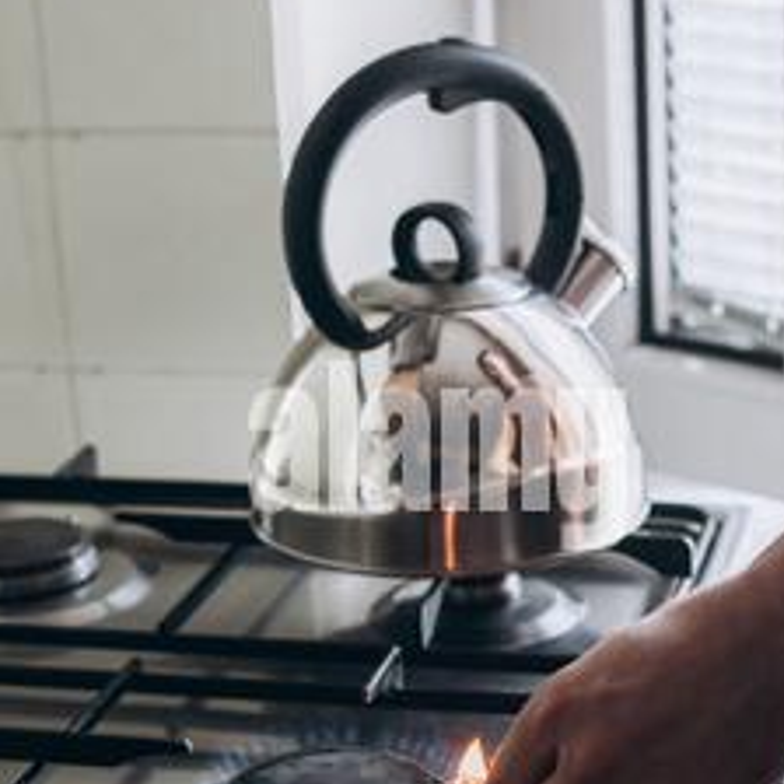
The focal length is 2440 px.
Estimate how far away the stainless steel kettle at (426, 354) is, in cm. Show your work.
Endpoints: (446, 38), (446, 580)
Actual size ≈ 28.6 cm
Size in the image = 580 − 38 = 542 px
Depth = focal length × actual size ÷ size in the image = 2440 × 28.6 ÷ 542 = 128.8 cm
